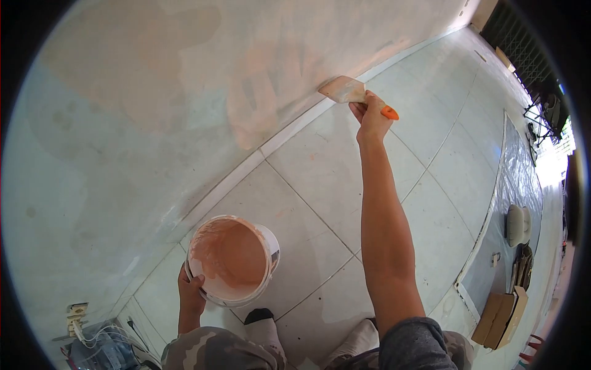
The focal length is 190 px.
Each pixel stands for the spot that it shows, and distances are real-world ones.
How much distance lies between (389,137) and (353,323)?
631 mm

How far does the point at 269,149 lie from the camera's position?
57.6 centimetres

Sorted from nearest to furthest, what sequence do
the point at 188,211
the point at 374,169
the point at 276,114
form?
1. the point at 374,169
2. the point at 276,114
3. the point at 188,211

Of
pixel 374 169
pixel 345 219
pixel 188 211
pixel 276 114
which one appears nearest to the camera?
pixel 374 169

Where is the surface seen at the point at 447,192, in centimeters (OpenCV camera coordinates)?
(58.4, -1.3, 52.5)

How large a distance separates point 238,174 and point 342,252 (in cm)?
38.3

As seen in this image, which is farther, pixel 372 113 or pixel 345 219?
pixel 345 219

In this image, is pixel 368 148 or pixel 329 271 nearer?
pixel 368 148

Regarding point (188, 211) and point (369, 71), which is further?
point (369, 71)

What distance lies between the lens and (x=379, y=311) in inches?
8.53

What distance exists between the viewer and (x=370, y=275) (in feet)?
0.889

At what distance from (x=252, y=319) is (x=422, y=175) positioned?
72.5cm

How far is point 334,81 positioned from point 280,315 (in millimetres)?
679

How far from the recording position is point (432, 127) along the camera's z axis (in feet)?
1.882

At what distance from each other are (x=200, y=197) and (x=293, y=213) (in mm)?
266

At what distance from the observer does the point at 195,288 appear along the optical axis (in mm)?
323

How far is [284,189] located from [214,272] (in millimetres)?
307

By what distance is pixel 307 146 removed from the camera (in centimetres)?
58.8

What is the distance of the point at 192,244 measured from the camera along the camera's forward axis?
359mm

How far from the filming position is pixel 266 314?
1.574 ft

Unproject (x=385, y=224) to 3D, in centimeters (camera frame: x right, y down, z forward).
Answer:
(14.8, 4.4, 26.8)

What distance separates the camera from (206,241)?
16.48 inches

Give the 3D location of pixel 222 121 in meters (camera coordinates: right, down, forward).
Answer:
(-0.125, -0.137, 0.313)
